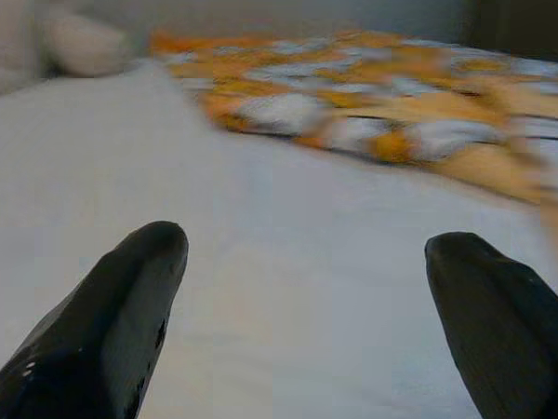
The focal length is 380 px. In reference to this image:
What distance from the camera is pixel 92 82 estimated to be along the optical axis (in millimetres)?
923

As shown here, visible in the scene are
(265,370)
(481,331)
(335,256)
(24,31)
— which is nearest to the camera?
(481,331)

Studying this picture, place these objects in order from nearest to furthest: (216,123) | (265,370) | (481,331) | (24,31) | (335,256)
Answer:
1. (481,331)
2. (265,370)
3. (335,256)
4. (216,123)
5. (24,31)

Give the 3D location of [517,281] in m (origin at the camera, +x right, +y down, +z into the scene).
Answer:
(0.045, 0.014, 0.071)

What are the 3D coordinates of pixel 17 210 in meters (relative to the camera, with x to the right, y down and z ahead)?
(-0.325, 0.002, 0.468)

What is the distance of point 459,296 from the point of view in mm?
85

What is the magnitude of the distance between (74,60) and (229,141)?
2.016 ft

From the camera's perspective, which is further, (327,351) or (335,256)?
(335,256)

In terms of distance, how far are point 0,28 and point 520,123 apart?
3.560 feet

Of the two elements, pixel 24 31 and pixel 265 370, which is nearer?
pixel 265 370

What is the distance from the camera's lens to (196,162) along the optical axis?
556 millimetres

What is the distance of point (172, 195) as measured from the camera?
48.3cm

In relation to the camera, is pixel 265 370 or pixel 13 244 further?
pixel 13 244

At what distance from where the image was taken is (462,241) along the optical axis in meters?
0.093

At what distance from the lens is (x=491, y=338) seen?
0.072 metres

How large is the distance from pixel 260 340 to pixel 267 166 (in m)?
0.284

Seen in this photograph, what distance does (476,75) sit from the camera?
0.842m

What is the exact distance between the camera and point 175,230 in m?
0.100

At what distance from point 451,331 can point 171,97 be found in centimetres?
81.5

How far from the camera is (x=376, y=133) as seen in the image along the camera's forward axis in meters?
0.519

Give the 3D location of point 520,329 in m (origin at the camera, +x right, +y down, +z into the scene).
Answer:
(0.041, 0.020, 0.064)

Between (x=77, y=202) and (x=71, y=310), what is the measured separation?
1.548ft

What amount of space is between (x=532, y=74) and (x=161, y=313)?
100.9cm
